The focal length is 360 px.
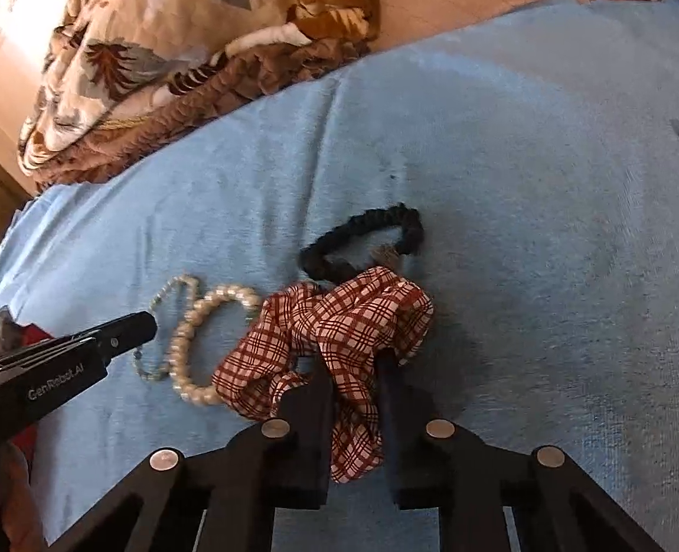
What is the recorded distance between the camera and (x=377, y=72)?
0.285m

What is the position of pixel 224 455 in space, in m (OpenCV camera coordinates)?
(-0.026, 0.040, 0.072)

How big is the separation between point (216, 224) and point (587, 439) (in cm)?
25.1

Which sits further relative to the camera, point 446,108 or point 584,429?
point 446,108

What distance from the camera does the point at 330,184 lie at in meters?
0.219

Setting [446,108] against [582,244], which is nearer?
[582,244]

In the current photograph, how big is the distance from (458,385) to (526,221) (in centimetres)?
7.9

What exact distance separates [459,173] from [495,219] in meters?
0.038

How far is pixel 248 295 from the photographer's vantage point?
191mm

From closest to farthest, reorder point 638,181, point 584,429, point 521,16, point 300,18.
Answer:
point 584,429 < point 638,181 < point 521,16 < point 300,18

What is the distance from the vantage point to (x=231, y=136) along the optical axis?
33.0 centimetres

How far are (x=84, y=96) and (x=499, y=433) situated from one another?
53.6cm

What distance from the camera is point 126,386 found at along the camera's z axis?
20.4 cm

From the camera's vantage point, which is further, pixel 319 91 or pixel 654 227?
pixel 319 91

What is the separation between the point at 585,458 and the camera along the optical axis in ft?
0.292

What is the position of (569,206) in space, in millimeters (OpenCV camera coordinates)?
(105, -31, 140)

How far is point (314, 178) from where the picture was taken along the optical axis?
0.230m

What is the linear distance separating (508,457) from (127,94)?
49.0 cm

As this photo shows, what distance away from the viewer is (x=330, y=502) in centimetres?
12.0

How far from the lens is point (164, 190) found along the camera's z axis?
0.331 metres

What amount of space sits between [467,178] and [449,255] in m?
0.048

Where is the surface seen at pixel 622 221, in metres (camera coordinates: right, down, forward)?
(0.124, -0.023, 0.123)

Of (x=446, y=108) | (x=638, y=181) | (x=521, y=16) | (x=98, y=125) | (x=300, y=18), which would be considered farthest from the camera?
(x=98, y=125)
